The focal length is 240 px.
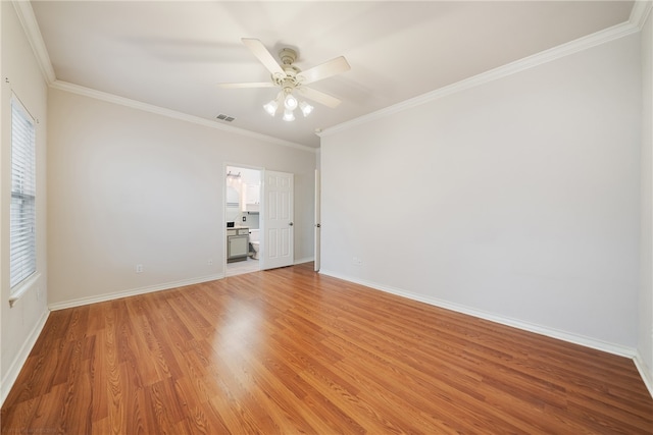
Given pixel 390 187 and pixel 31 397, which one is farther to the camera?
pixel 390 187

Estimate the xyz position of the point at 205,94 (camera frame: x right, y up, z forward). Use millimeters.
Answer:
(-1663, 1698, 3279)

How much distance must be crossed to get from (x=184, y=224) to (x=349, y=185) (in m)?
2.95

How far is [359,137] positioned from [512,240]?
2.74m

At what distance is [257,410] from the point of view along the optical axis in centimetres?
153

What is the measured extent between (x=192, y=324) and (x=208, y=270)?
1798 mm

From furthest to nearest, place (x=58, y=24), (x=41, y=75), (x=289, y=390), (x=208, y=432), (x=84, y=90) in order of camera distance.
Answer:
(x=84, y=90)
(x=41, y=75)
(x=58, y=24)
(x=289, y=390)
(x=208, y=432)

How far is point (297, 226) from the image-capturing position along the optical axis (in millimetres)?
5797

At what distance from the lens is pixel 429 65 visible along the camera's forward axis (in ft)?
8.72

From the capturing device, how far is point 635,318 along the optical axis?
2.05 metres

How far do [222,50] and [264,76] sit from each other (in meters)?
0.55

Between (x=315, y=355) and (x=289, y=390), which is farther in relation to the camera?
(x=315, y=355)

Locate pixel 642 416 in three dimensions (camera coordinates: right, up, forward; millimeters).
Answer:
(1969, -1240, 1486)

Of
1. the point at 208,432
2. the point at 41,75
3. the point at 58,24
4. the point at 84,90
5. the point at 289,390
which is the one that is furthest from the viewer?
the point at 84,90

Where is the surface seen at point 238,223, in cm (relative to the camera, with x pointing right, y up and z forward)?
(-264, -18, 714)

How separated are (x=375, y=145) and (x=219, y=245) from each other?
132 inches

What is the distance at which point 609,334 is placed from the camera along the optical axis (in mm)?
2148

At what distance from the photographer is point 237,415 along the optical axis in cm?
149

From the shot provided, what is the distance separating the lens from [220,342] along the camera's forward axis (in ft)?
7.53

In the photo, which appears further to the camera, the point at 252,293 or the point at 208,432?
the point at 252,293

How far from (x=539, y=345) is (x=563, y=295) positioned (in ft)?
1.83

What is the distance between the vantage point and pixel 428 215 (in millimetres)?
3326

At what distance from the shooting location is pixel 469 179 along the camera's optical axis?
2.95 meters
